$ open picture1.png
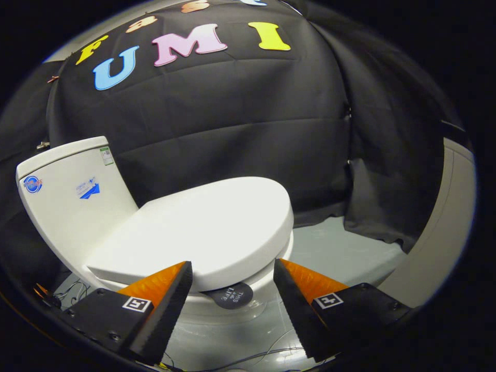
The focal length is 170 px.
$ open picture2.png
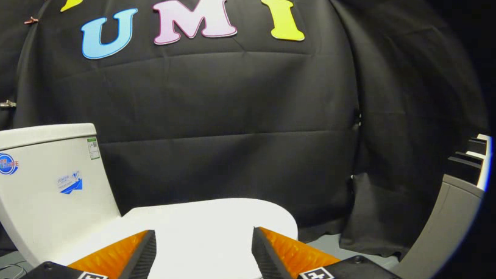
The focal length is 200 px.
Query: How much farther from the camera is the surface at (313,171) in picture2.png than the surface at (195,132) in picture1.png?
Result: 170 millimeters
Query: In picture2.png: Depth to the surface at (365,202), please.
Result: About 776 millimeters
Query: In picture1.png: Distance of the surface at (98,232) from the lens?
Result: About 258 millimeters
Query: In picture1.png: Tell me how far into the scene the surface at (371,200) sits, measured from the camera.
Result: About 695 millimeters
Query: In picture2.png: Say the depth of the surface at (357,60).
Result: About 803 millimeters
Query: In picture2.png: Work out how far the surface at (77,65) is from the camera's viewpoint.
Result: About 624 millimeters
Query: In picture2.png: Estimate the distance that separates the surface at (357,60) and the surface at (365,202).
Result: About 755 millimeters
